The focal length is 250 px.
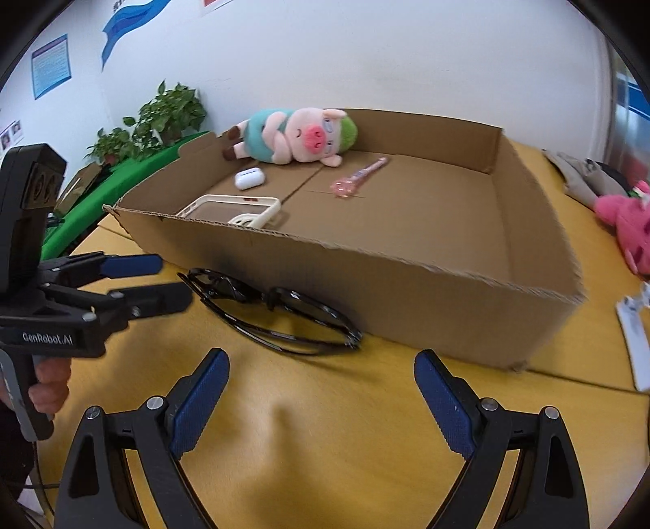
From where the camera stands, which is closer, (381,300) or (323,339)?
(381,300)

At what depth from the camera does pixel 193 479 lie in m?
0.102

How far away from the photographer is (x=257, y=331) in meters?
0.172

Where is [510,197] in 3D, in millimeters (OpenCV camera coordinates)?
(202, -89, 198)

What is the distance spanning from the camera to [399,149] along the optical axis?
1.168 ft

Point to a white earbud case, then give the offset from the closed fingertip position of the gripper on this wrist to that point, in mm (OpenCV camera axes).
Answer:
(249,178), offset (-100, -179, 186)

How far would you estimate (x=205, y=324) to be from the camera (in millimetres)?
185

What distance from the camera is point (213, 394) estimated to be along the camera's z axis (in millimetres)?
88

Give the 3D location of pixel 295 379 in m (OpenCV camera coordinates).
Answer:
(-0.016, 0.061, 0.148)

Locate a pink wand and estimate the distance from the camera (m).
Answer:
[358, 179], 0.295 m

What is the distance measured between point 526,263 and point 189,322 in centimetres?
27.6

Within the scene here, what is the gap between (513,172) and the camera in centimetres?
18.9

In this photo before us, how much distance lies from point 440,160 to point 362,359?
34.7cm

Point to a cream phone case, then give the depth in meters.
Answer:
[244,210], 0.279 meters

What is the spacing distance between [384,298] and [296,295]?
0.165ft

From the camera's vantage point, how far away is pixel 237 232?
0.414 ft

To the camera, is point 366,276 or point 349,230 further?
point 349,230

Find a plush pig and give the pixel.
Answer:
(301, 136)

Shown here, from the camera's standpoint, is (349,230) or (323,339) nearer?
(323,339)

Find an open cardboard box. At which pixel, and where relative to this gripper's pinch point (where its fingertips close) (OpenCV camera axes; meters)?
[406,293], offset (0.037, -0.031, -0.022)

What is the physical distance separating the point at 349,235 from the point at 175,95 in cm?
124.4

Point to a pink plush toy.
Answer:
(626, 228)

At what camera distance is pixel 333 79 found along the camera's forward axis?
64.8 centimetres
